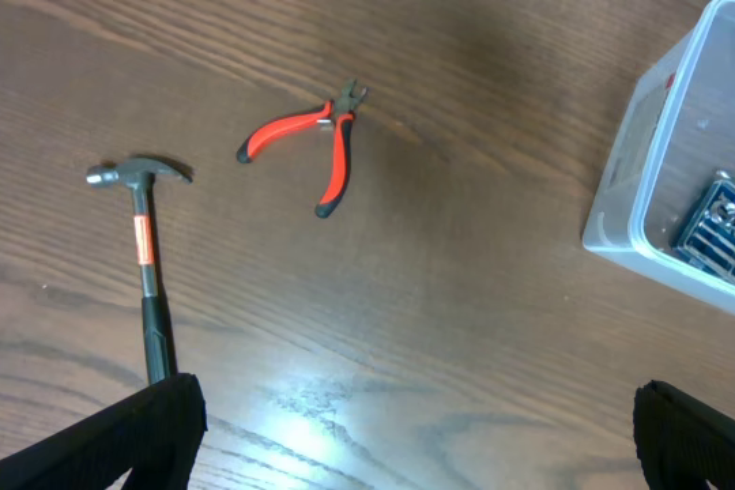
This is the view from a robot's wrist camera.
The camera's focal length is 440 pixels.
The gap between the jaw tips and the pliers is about 29.4 cm.
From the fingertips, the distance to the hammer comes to 32.0 cm.
